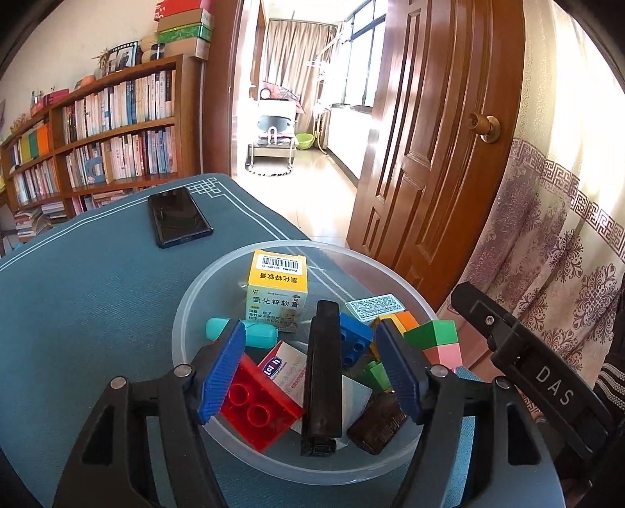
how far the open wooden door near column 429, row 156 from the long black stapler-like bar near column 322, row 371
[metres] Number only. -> 0.768
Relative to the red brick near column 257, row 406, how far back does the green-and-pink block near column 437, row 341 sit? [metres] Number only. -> 0.036
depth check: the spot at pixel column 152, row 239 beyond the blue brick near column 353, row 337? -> yes
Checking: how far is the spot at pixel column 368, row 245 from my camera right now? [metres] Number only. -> 1.171
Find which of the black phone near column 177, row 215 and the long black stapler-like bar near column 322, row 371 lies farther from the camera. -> black phone
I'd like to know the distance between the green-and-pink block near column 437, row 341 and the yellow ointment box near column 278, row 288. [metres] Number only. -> 0.117
